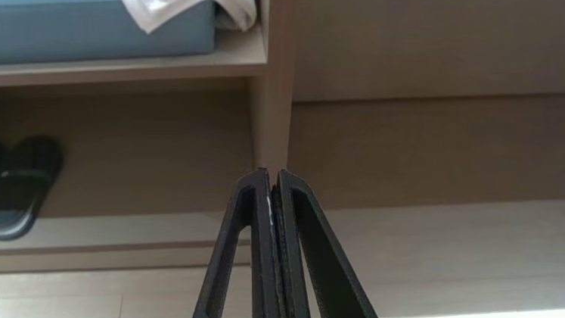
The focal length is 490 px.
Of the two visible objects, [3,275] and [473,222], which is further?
[473,222]

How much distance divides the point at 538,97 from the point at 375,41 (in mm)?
467

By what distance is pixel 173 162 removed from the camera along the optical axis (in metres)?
1.03

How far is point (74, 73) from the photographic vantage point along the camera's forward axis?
649 millimetres

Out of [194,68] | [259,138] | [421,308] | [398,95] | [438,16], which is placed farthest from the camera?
[398,95]

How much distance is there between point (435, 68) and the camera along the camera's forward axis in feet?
4.17

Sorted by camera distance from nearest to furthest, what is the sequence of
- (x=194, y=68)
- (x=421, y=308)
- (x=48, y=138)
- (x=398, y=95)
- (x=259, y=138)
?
(x=194, y=68) → (x=259, y=138) → (x=421, y=308) → (x=48, y=138) → (x=398, y=95)

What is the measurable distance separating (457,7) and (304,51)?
0.35 metres

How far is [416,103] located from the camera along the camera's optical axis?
1309 mm

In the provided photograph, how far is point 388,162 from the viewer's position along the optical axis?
1.15m

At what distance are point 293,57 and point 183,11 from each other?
0.15m

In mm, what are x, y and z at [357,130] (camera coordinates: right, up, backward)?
(175, 65, -1223)

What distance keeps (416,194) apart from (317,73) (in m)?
0.38

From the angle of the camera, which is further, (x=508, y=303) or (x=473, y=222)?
(x=473, y=222)

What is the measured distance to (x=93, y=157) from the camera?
1.03 meters

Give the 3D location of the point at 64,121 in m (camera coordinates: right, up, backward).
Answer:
(-0.503, 0.088, -1.107)

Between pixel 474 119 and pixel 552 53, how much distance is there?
0.23m

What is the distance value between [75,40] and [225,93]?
1.903ft

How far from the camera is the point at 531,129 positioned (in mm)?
1251

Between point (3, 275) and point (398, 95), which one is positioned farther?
point (398, 95)

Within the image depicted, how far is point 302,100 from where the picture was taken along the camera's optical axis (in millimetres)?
1282

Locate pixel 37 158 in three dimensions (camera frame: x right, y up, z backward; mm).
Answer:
(-507, 3, -978)

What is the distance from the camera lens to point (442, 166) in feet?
3.75
